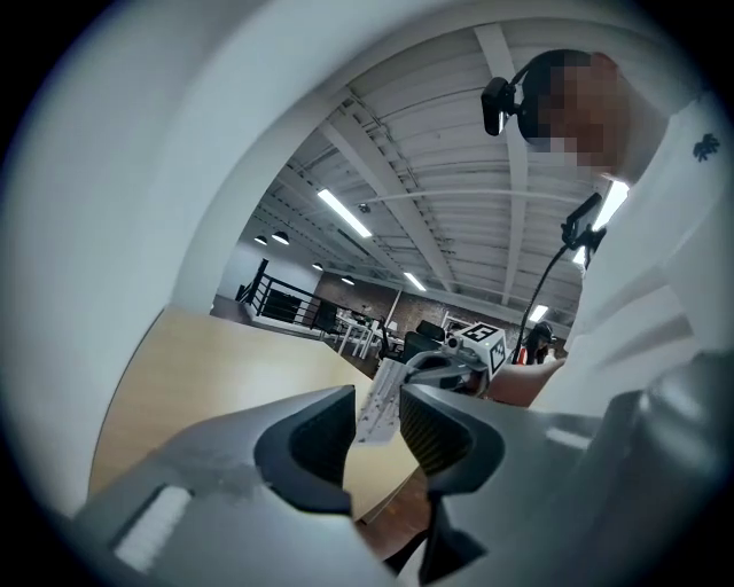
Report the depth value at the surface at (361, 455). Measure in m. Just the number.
0.36
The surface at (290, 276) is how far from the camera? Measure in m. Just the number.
4.28
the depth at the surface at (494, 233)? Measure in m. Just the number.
2.23
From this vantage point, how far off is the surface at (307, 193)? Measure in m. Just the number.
2.96
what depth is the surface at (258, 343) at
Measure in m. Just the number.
0.72
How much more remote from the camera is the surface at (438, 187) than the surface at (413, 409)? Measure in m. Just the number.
1.91
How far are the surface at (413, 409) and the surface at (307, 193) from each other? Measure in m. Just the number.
3.74
